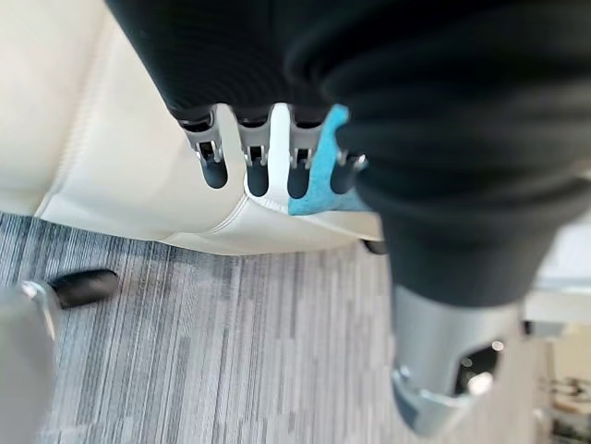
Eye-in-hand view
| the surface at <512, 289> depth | 2.2 in |
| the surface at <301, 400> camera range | 35.6 in |
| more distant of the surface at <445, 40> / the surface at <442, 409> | the surface at <442, 409> |
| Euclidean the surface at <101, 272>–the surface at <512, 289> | 25.6 in |
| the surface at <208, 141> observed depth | 5.4 in |
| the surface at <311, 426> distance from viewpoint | 36.9 in |
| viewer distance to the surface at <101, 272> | 21.7 in |
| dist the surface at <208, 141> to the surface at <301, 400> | 37.2 in |
